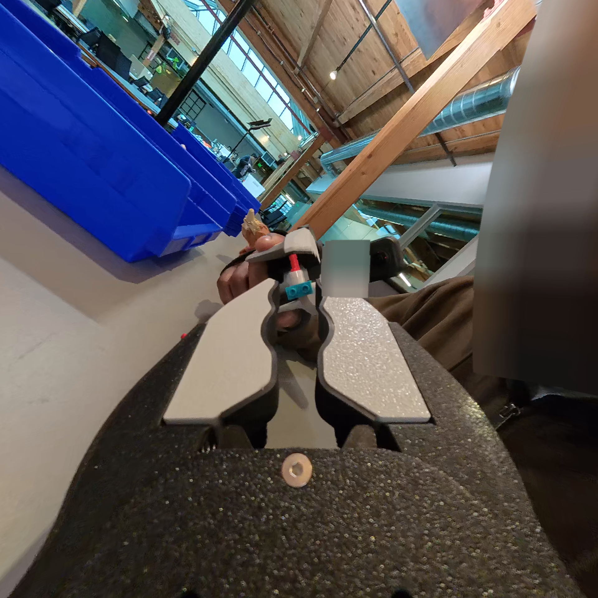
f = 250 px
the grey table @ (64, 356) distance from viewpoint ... 13.9cm
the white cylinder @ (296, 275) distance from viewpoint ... 15.5cm
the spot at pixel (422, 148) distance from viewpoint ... 395.2cm
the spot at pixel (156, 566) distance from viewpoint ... 3.9cm
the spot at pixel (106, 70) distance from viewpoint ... 276.0cm
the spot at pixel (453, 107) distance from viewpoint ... 215.4cm
